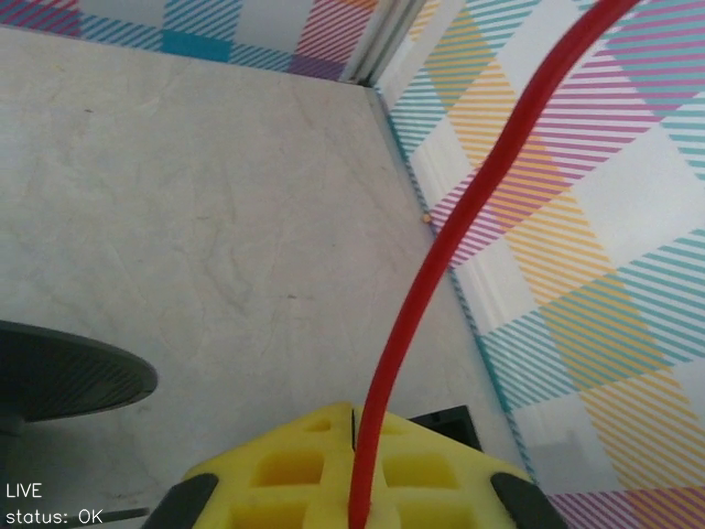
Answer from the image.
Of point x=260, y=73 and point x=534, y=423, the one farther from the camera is point x=260, y=73.
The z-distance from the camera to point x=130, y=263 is 36.6 cm.
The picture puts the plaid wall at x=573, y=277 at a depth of 40.9 cm.
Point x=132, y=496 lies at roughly 29.4 cm from the camera.
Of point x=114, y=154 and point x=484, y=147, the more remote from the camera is point x=484, y=147.
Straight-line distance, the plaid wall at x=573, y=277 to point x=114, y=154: 45.0 cm.
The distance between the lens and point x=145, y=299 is 35.8 cm.
